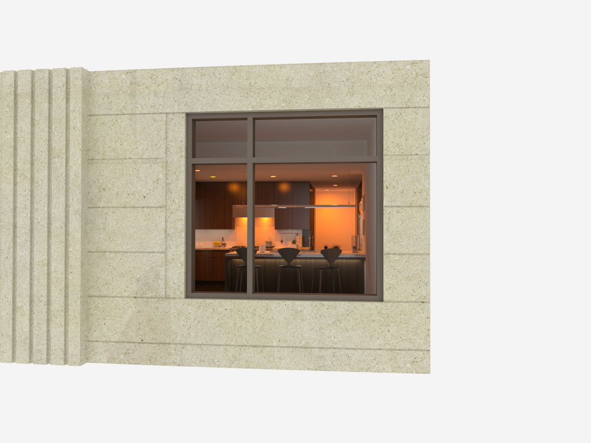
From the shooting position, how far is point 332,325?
581cm

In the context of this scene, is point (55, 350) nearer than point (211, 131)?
Yes

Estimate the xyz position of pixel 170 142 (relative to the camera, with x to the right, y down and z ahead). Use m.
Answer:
(-1.48, -0.94, 6.08)

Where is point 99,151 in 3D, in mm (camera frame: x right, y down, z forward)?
(-2359, -837, 6163)

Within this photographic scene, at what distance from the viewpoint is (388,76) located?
5.78 meters

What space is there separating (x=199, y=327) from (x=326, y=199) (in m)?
11.0

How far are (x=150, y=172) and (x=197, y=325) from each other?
190 centimetres

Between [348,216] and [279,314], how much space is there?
35.8ft

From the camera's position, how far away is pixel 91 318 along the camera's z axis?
6.15 metres

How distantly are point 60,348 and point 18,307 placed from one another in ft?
2.37

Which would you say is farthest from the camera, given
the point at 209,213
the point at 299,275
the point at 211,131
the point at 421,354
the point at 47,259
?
the point at 209,213

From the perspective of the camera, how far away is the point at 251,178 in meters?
6.02

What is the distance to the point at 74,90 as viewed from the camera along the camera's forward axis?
6052mm

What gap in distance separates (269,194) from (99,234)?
7.02 meters

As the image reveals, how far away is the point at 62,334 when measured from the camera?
19.8 feet

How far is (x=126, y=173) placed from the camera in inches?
241

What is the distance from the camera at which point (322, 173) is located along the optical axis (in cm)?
1112

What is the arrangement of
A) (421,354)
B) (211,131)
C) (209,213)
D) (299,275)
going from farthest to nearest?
(209,213)
(299,275)
(211,131)
(421,354)

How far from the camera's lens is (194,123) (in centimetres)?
619

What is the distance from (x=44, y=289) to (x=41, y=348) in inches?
27.2

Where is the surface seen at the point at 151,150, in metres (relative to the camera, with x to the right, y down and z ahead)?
(-1.71, -0.84, 6.08)

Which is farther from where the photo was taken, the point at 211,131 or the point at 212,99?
the point at 211,131

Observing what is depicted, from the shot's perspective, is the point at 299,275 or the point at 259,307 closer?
the point at 259,307
